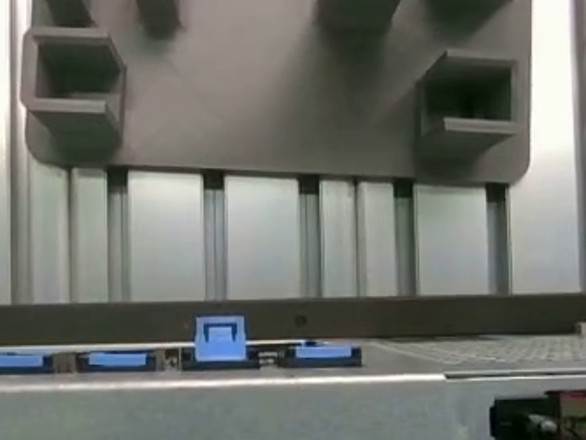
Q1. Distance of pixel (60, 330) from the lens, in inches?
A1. 10.2

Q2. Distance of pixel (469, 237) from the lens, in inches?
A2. 11.6

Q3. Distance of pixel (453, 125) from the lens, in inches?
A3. 10.0

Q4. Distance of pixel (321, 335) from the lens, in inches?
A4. 10.5

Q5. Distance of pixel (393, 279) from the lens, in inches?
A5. 11.4

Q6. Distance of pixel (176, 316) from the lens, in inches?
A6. 10.4

